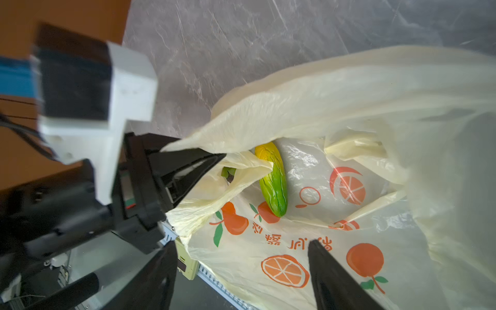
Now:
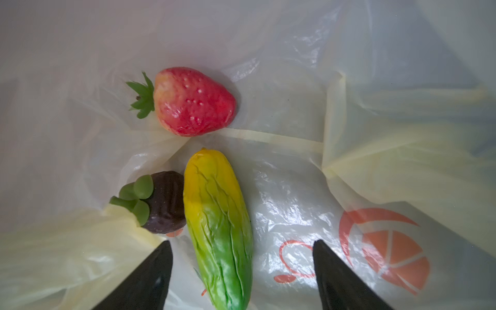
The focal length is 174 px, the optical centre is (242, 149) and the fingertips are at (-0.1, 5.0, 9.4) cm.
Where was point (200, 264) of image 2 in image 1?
[265, 192]
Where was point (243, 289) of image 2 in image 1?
[283, 202]
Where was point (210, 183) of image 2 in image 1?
[272, 154]
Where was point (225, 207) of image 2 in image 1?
[278, 165]
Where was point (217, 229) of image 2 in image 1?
[275, 174]
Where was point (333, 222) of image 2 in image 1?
[327, 176]
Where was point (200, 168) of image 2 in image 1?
[267, 148]
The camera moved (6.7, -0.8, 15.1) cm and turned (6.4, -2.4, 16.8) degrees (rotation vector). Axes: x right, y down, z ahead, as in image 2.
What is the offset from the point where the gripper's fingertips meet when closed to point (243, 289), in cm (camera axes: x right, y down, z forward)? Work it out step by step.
Same point in image 1: (283, 202)
Lens distortion: small
Corrected for the turn = (283, 202) rotated by (-6.4, 2.4, -16.8) degrees = (310, 208)
Disparity in y = 208 − 289 = -81 px
Pixels from centre = 208 − 149 = 59 px
Depth = (focal length × move down − pixels from centre × move ahead) ÷ disparity = (174 × (-0.8) − 59 × 15.1) ÷ (-81) = (-139.2 − 890.9) ÷ (-81) = -1030.1 ÷ (-81) = 12.7 cm
Right of the camera ≈ 0.1 cm
Down from the camera ≈ 9.6 cm
From the fingertips = (right, down, depth) − fingertips = (0.1, 9.6, 12.7) − (-0.1, 5.0, 9.4) = (0.2, 4.6, 3.3) cm
If I closed now, would that point be between the fingertips? no
